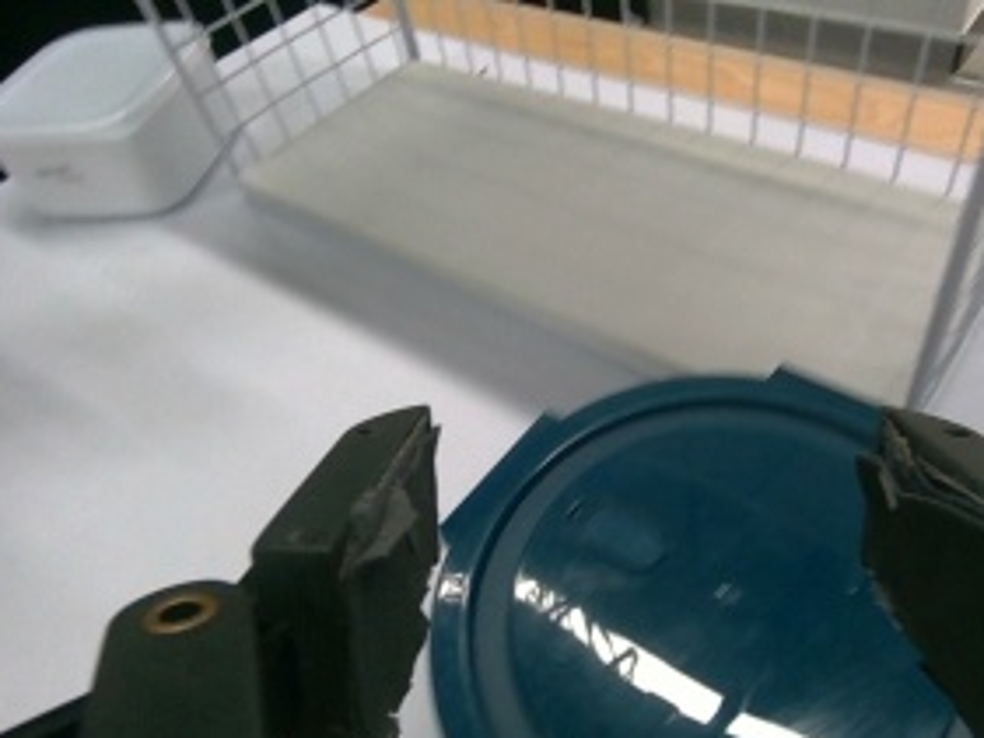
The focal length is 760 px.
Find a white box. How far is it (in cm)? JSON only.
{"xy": [96, 134], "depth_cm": 40.9}
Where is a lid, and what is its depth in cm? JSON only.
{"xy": [96, 78], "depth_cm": 43.6}
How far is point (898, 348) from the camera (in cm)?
29.9
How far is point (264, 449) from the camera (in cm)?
32.8
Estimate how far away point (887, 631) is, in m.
0.174
